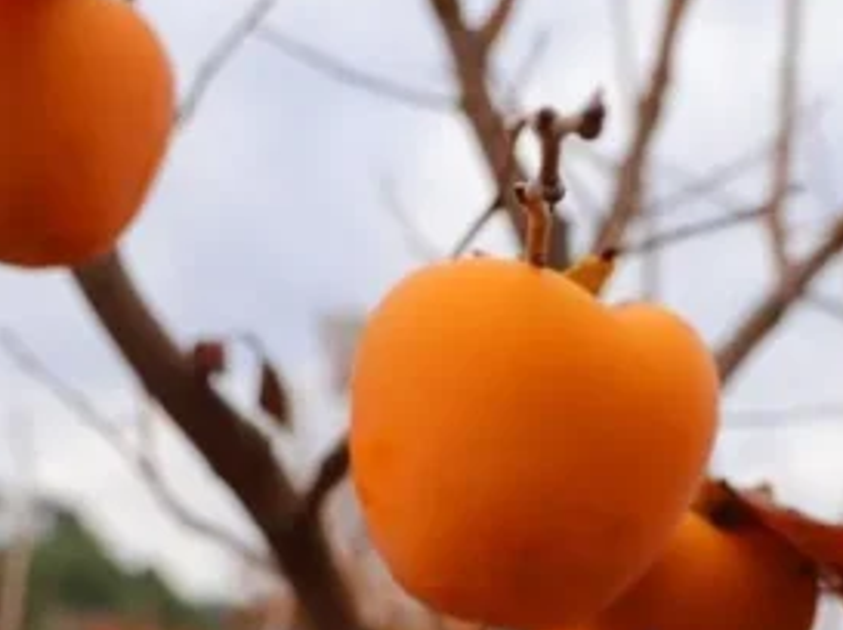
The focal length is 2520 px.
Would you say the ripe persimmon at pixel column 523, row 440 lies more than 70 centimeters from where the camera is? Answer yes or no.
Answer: no
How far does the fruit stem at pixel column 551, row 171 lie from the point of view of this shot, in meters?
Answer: 0.500 meters
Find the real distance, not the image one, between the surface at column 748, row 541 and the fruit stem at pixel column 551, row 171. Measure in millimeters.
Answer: 97 millimeters
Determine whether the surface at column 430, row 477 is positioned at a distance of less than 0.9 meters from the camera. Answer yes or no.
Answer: yes
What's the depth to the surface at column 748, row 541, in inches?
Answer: 21.5 inches
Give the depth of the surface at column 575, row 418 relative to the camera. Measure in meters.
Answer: 0.476 meters
